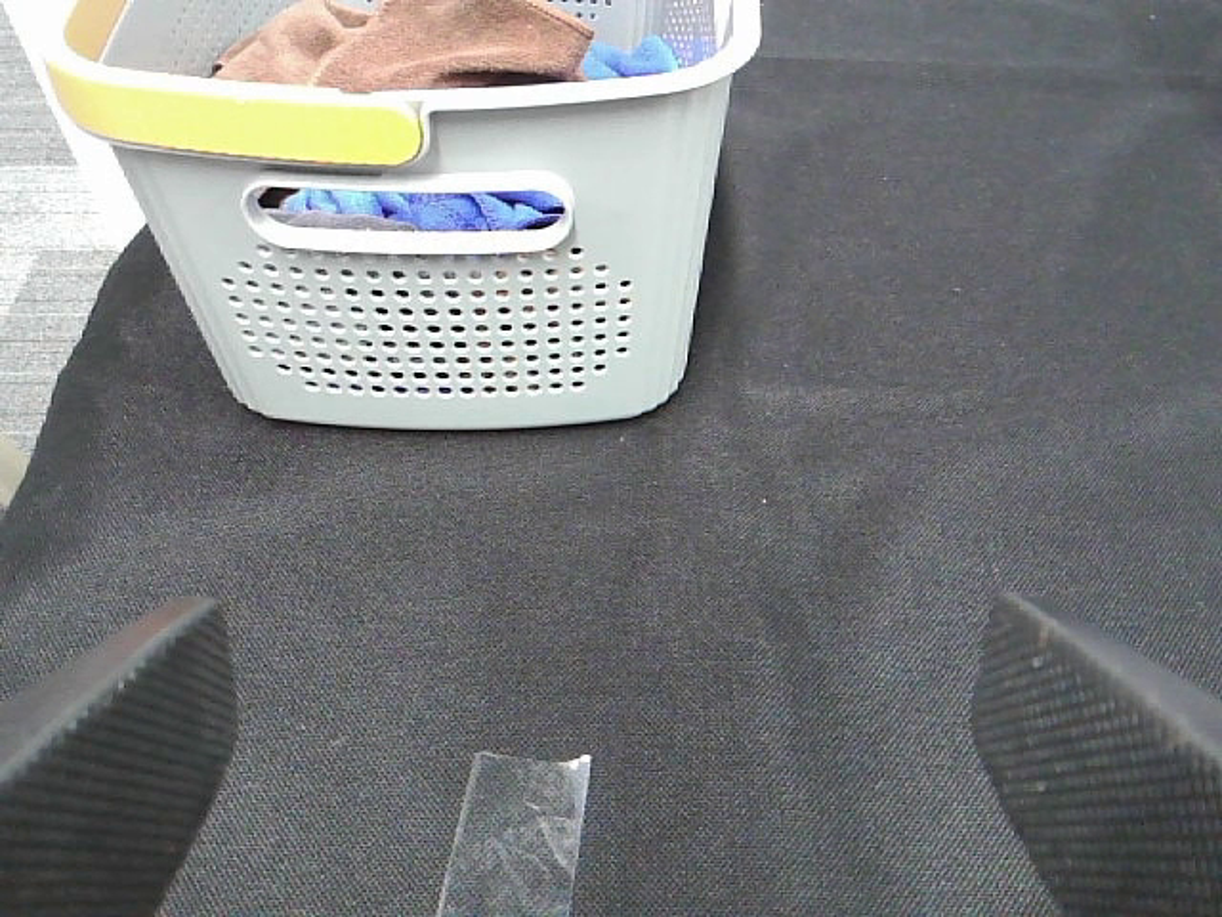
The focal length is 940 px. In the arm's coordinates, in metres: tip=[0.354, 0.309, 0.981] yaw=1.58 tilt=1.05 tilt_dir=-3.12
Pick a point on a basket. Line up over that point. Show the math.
Basket: pixel (571, 209)
Going straight down, the gripper lands: below the picture
Gap right in the picture ~ -0.013 m
Gap up in the picture ~ 0.247 m
Picture right, in the arm's axes = (cos(yaw), sin(yaw)) = (cos(1.58), sin(1.58)) = (-0.009, 1.000)
Picture up, in the arm's axes = (-sin(yaw), cos(yaw)) = (-1.000, -0.009)
Move = gap right * picture right + gap up * picture up = -0.013 * (-0.009, 1.000) + 0.247 * (-1.000, -0.009) = (-0.247, -0.015) m
New position = tip + move = (0.354, 0.309) + (-0.247, -0.015) = (0.107, 0.294) m
Length of the move = sqrt((-0.247)**2 + (-0.015)**2) = 0.247 m
Lined up before the move (within 0.02 m)? 0.247 >= 0.02, so no
